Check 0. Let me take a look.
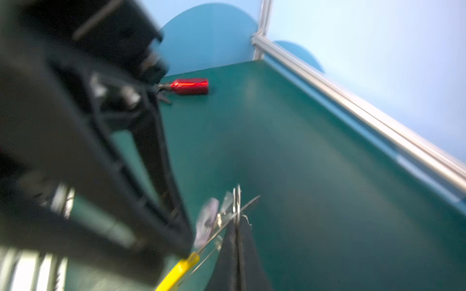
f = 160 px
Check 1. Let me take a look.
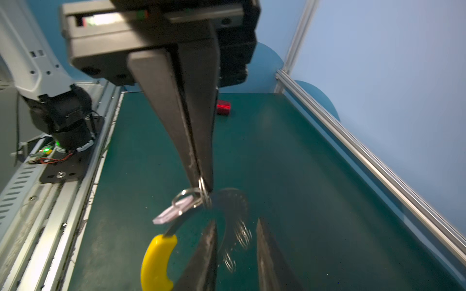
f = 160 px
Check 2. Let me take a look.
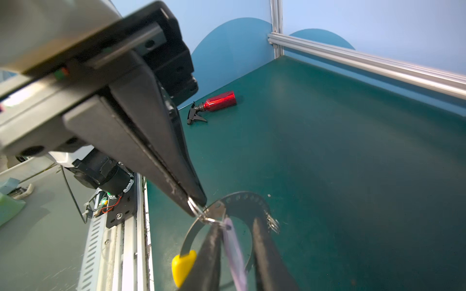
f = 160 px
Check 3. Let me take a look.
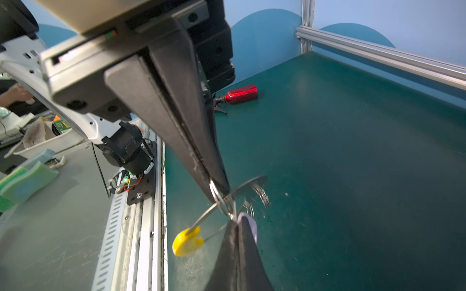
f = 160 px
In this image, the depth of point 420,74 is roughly 37.7 cm.
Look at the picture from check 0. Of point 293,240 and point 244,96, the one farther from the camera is point 244,96.
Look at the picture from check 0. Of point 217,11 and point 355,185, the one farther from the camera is point 217,11.
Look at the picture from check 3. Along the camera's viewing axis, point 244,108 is 56.1 cm out.
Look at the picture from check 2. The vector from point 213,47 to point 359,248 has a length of 70.8 cm.
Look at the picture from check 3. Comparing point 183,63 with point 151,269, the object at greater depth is point 151,269.
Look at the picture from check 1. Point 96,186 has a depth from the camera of 34.0 cm.
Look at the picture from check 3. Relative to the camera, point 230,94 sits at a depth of 57.7 cm.
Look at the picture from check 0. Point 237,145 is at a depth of 41.9 cm.
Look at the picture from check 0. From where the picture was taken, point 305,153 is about 42.0 cm away.
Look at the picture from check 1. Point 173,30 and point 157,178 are 36.4 cm apart.
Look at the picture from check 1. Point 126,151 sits 41.1 cm from the camera.
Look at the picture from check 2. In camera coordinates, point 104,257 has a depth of 33.6 cm.
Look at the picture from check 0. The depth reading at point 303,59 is 61.7 cm.
